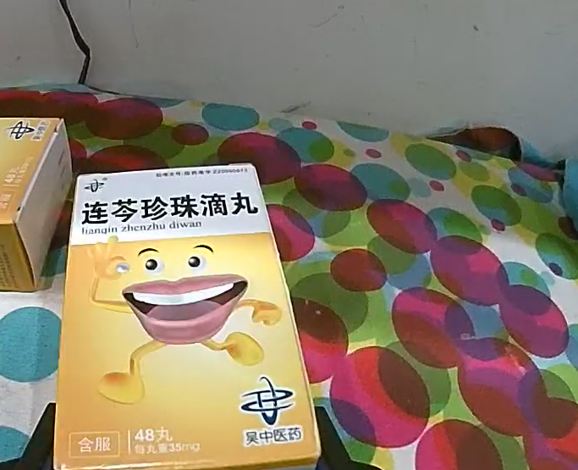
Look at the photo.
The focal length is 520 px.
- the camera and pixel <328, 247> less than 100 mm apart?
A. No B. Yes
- A
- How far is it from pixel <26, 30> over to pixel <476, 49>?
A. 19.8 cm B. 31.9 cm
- A
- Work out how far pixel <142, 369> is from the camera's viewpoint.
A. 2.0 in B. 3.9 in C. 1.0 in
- B
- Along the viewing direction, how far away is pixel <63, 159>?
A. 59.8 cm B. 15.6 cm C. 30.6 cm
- B
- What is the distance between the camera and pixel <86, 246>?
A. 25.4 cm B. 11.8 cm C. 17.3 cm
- B
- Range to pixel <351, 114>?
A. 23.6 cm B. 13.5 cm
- A
